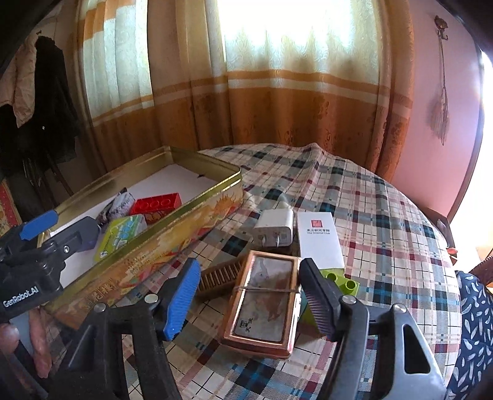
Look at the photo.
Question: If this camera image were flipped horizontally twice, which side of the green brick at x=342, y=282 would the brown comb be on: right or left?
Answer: left

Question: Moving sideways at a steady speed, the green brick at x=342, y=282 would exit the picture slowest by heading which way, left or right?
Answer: left

